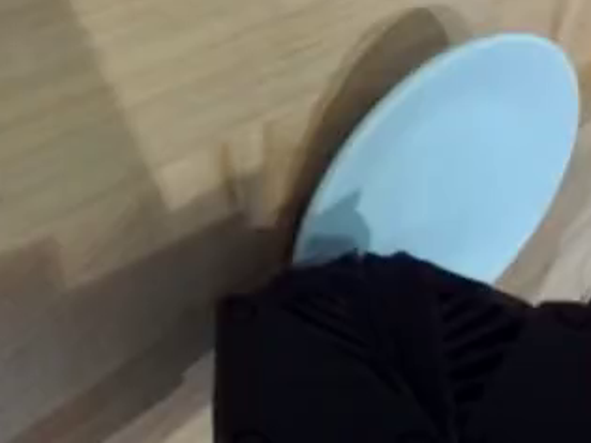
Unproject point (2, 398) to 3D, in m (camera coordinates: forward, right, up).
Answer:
(0.128, -0.057, -0.035)

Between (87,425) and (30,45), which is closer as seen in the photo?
(30,45)

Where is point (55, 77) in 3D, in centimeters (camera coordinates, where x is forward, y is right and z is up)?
(11.0, -4.0, 2.4)

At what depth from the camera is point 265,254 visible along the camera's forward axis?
17.6 cm

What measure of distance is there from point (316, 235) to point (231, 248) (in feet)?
0.089

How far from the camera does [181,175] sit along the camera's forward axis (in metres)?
0.145

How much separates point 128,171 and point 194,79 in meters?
0.023

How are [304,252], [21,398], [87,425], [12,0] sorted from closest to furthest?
[12,0]
[21,398]
[87,425]
[304,252]

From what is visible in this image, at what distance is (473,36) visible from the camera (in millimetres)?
240

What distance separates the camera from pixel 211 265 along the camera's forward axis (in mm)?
168

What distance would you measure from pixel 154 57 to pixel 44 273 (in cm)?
4.6

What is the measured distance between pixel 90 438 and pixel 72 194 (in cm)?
6.5

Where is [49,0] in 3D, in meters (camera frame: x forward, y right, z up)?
(0.104, -0.039, 0.035)

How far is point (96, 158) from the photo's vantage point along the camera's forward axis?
0.124 meters

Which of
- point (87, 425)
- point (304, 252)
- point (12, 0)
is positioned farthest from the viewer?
point (304, 252)

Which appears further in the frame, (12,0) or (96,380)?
(96,380)

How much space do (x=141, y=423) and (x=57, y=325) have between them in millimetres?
49

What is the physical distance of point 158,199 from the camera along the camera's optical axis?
0.143m

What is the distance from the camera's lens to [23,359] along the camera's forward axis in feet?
0.420

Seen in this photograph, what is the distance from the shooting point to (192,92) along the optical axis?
138 millimetres

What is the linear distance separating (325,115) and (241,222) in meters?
0.037

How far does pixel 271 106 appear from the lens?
162 millimetres

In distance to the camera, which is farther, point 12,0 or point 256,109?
point 256,109
